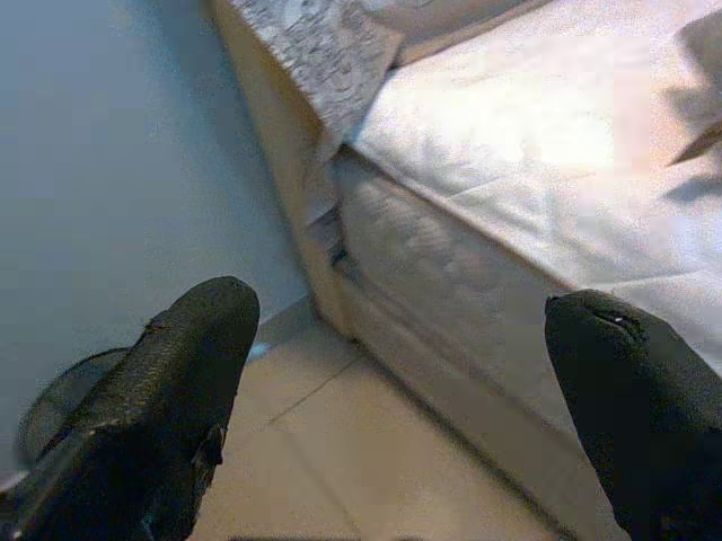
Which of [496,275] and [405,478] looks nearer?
[496,275]

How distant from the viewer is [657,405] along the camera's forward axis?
66mm

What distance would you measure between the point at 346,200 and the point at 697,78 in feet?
1.443

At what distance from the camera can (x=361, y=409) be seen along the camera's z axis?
33.45 inches

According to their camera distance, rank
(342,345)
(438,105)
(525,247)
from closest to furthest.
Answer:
1. (525,247)
2. (438,105)
3. (342,345)

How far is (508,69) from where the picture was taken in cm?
59.6

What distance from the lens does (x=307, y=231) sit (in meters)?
0.778

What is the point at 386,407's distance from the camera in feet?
2.774

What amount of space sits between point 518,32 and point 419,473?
0.724 m

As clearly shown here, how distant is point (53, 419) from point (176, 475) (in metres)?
0.910

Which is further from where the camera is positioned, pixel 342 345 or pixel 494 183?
pixel 342 345

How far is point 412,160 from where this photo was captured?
1.822 feet

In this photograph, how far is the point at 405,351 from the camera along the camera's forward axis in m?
0.803

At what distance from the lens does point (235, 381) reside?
86 mm

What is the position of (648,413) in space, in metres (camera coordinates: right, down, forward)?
(0.042, 0.021, 0.067)

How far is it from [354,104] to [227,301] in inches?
20.86

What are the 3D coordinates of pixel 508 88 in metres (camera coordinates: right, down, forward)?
(0.176, -0.221, 0.558)

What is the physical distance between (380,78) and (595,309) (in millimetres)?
579

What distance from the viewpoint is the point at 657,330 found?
7.5cm

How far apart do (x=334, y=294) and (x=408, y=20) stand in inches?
19.17

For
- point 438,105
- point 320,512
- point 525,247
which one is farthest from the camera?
point 320,512

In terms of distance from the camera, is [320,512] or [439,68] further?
[320,512]

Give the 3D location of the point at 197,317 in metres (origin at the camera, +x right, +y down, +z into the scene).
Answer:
(-0.028, 0.008, 0.077)
